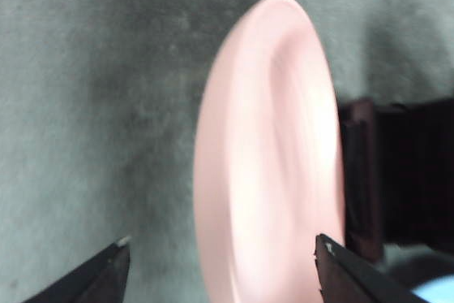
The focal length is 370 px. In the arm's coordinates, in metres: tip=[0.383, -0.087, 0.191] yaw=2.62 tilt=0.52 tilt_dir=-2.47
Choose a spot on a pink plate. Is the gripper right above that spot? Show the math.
Pink plate: pixel (270, 175)
Where the gripper would land: (216, 242)
Gap right in the image: about 0.054 m
Gap up in the image: about 0.034 m
Image right, in the arm's axes = (cos(yaw), sin(yaw)) = (cos(2.62), sin(2.62)) = (-0.867, 0.498)
Image up, in the arm's axes = (-sin(yaw), cos(yaw)) = (-0.498, -0.867)
Move = gap right * image right + gap up * image up = 0.054 * (-0.867, 0.498) + 0.034 * (-0.498, -0.867) = (-0.064, -0.003) m
Goal = tip + move = (0.383, -0.087) + (-0.064, -0.003) = (0.319, -0.090) m
Distance to move = sqrt((-0.064)^2 + (-0.003)^2) = 0.064 m
Lined up (within 0.02 m)? 0.064 >= 0.02, so no
